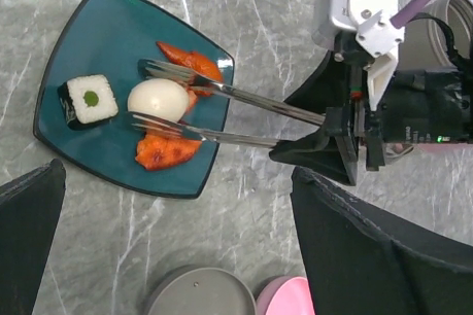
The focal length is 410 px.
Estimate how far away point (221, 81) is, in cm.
41.7
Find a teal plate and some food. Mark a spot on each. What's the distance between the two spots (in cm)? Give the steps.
Teal plate: pixel (114, 28), depth: about 39.4 cm
Food: pixel (87, 98), depth: about 34.7 cm
Gap in the image plane: about 7.3 cm
Depth gap = 39.4 - 34.7 = 4.7 cm
Straight-line distance = sqrt(gap in the image plane^2 + depth gap^2) = sqrt(7.3^2 + 4.7^2) = 8.7 cm
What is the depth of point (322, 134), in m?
0.303
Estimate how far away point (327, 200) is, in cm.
11.0
